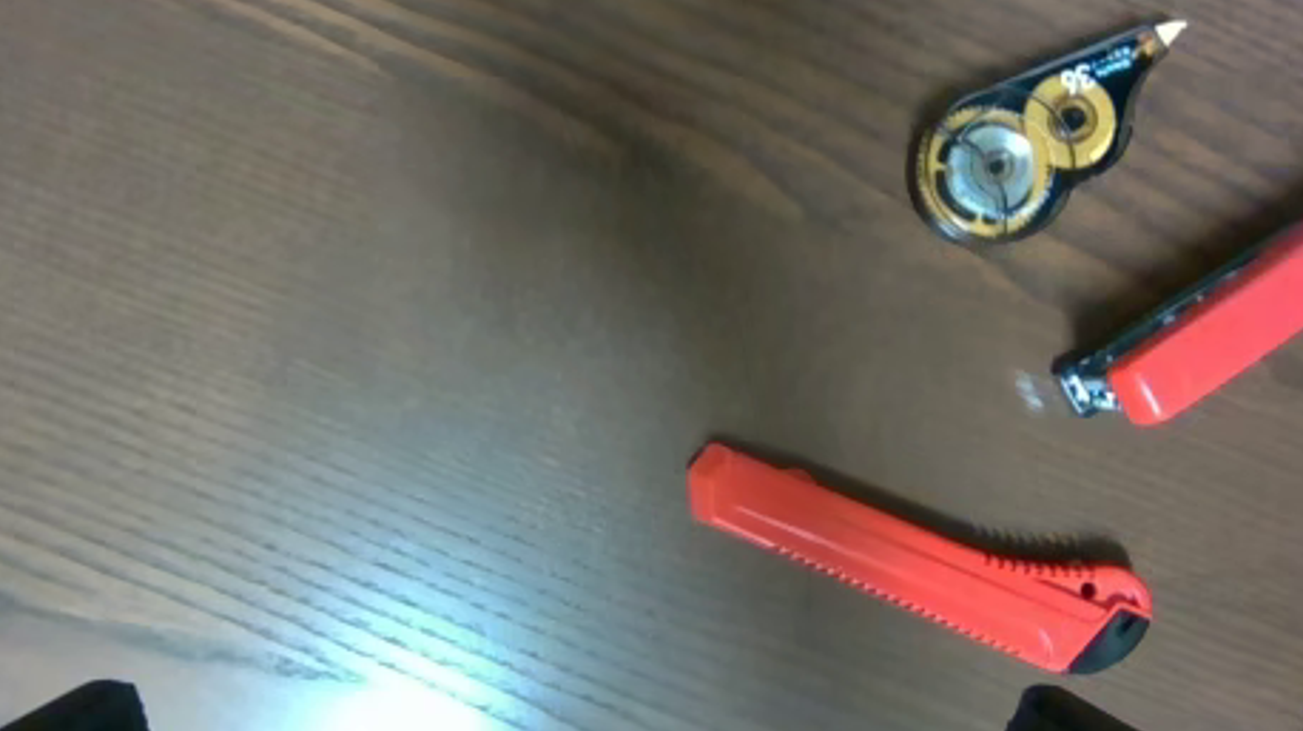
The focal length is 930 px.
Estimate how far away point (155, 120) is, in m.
0.284
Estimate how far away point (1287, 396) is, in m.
0.297
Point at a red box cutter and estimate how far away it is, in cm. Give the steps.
Pixel: (1062, 615)
Opposite edges: (689, 497), (1141, 635)
Size in the image = √((1141 − 689)² + (635 − 497)²) = 473 px
Actual size ≈ 14.5 cm
Depth = focal length × actual size ÷ size in the image = 930 × 14.5 ÷ 473 = 28.5 cm
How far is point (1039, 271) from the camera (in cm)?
29.3
